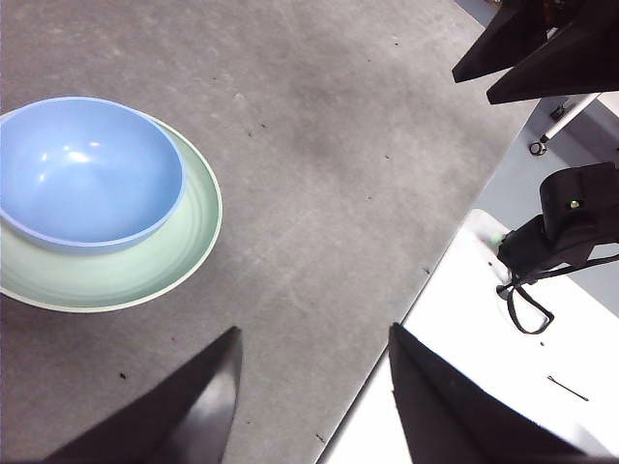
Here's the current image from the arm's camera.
Would you say the bowl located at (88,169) is less than 130 mm from the gripper's fingertips?
(A) No (B) Yes
-> (A) No
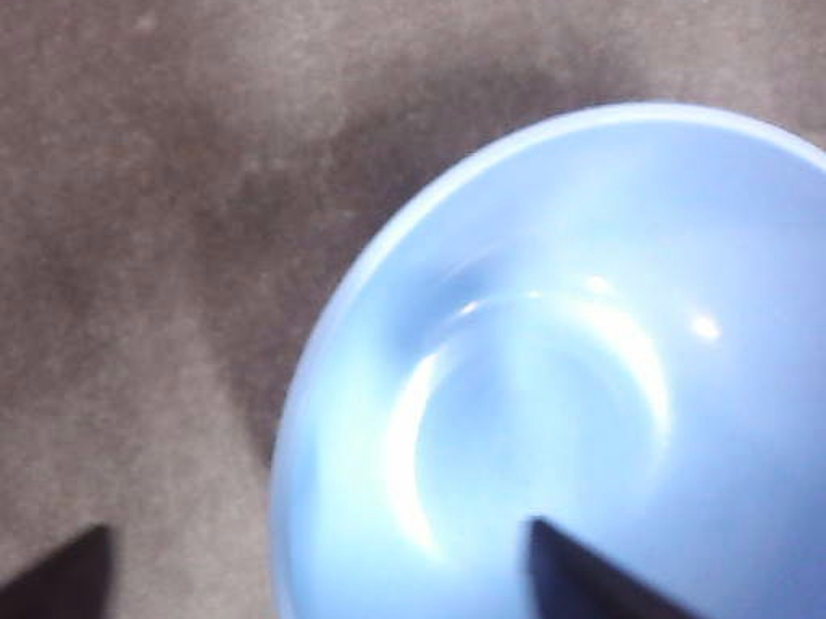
Would you say the blue bowl located at (568,415) is less than 100 mm from the gripper's fingertips?
(A) No (B) Yes
-> (B) Yes
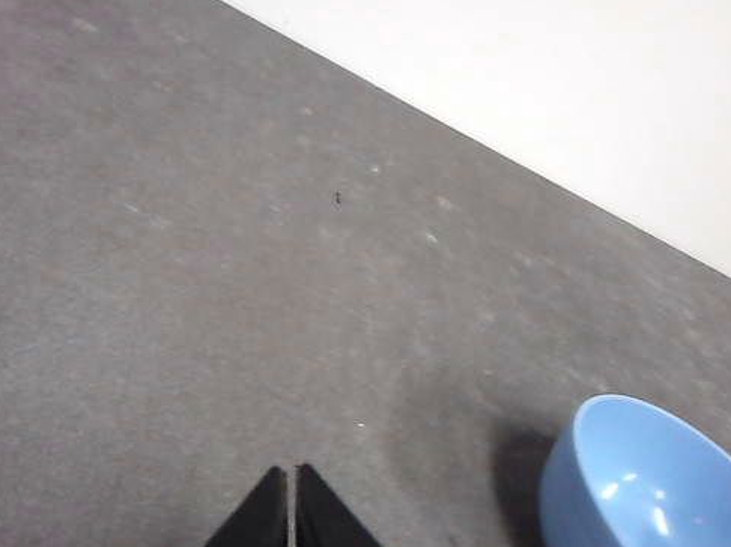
Would you say the blue bowl located at (653,535) is less than 200 mm from the gripper's fingertips?
(A) Yes (B) No
-> (B) No
